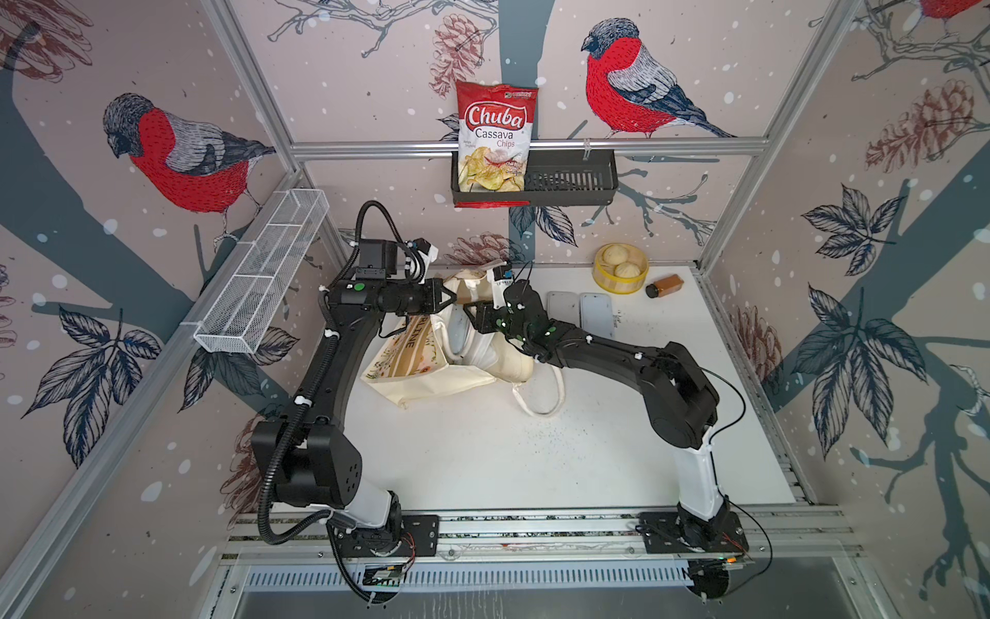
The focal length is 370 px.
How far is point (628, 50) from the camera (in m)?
0.82
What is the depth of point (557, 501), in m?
0.80
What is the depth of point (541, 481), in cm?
82.6
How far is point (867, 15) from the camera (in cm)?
70.0
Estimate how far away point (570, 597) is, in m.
0.69
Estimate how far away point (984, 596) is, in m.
0.54
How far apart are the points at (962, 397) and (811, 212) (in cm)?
42.8
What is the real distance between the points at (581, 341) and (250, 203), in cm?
79.1
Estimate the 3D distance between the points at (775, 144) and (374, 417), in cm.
119.2
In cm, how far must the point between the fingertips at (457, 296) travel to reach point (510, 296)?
13.8
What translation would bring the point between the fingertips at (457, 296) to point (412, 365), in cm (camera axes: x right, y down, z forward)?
-9.7, 14.8, 0.5
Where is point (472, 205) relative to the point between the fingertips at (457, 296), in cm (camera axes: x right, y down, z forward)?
1.7, -23.0, 14.7
